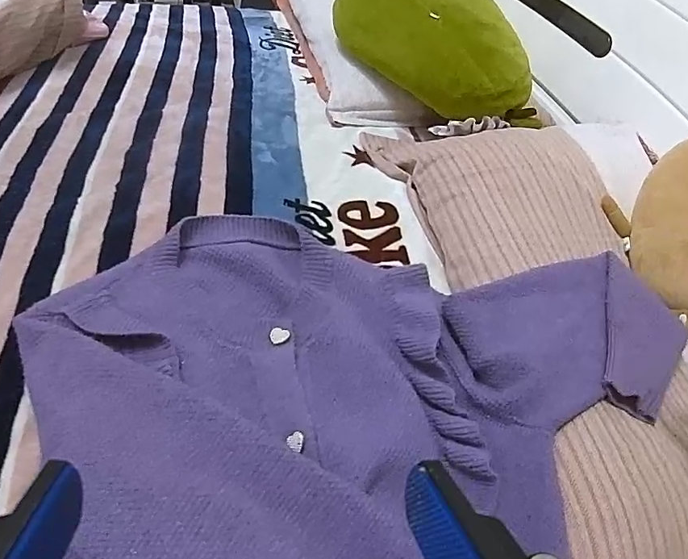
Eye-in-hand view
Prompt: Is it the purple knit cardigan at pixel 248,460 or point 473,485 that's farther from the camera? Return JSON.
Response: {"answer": "point 473,485"}

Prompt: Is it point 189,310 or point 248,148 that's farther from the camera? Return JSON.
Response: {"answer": "point 248,148"}

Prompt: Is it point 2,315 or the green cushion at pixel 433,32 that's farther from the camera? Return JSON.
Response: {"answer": "green cushion at pixel 433,32"}

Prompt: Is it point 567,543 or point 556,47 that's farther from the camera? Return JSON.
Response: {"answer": "point 556,47"}

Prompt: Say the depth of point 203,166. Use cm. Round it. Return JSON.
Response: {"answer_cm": 60}

